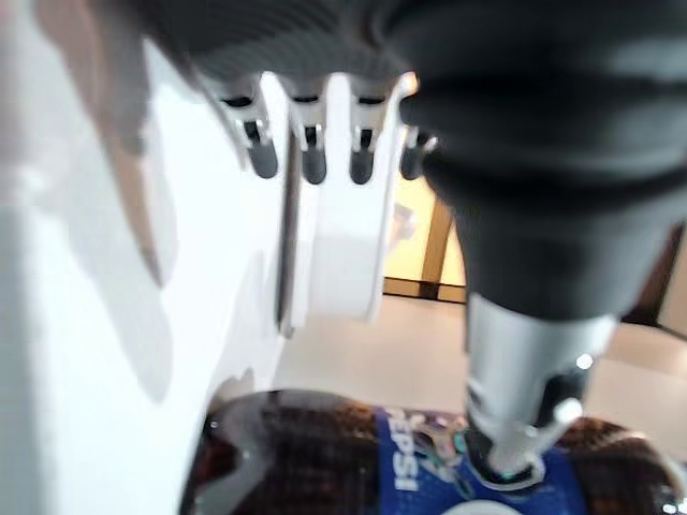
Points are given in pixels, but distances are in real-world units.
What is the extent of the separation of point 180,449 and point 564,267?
0.127m

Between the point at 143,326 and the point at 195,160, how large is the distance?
0.049 m

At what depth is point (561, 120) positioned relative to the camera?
0.042m

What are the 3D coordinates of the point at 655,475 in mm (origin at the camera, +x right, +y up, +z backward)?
(115, -75, -126)

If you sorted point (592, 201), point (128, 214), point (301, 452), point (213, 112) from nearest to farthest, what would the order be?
point (592, 201), point (128, 214), point (213, 112), point (301, 452)

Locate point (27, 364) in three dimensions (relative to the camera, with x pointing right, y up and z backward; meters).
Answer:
(-0.046, -0.012, -0.047)

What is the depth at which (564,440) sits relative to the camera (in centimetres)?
14.0

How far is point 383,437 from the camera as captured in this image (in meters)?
0.138

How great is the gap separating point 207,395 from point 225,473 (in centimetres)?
3.1

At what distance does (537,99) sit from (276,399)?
0.144 metres

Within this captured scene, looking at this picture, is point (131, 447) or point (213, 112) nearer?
point (131, 447)

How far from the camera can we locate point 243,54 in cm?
7.4

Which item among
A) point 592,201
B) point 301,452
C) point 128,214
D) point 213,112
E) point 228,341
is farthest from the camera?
point 228,341

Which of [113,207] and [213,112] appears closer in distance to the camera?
[113,207]

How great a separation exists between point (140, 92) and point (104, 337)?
0.048 meters

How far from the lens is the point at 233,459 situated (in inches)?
5.05

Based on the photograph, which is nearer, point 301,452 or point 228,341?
point 301,452

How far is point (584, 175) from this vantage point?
46 mm

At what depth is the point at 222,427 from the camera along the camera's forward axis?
0.136 m

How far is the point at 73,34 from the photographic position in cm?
4.7

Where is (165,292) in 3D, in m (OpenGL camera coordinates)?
(-0.049, -0.004, -0.088)

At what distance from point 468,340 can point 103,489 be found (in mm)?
86

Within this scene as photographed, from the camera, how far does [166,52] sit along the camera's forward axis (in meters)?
0.073
